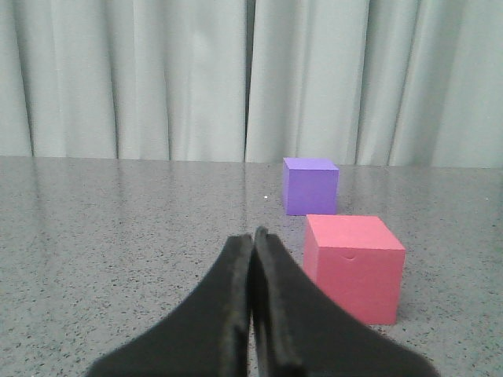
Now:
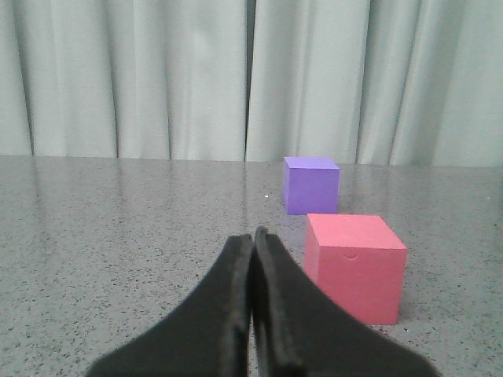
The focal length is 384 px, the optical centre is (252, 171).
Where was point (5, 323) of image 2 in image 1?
[6, 324]
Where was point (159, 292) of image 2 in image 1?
[159, 292]
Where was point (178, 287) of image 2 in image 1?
[177, 287]
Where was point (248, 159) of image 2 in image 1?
[248, 160]
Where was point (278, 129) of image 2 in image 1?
[278, 130]
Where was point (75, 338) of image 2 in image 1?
[75, 338]
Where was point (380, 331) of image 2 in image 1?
[379, 331]
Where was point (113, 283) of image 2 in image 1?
[113, 283]
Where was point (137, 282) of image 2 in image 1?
[137, 282]
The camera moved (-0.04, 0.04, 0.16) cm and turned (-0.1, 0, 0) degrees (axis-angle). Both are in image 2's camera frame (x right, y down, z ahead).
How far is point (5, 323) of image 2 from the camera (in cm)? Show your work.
Same point in image 1: (6, 324)
Lens distortion: small
Without the rotation = (6, 324) rotated by (0.1, 0, 0) degrees = (6, 323)
Disparity in x = 6 - 5 = 1 px, too small to triangulate
Depth by eye ≈ 27.5 cm
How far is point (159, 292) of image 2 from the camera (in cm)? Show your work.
Same point in image 1: (159, 292)
Lens distortion: small
Without the rotation = (159, 292) rotated by (0.1, 0, 0) degrees = (159, 291)
Disparity in y = 291 - 292 = -1 px, too small to triangulate
Depth by eye ≈ 31.6 cm
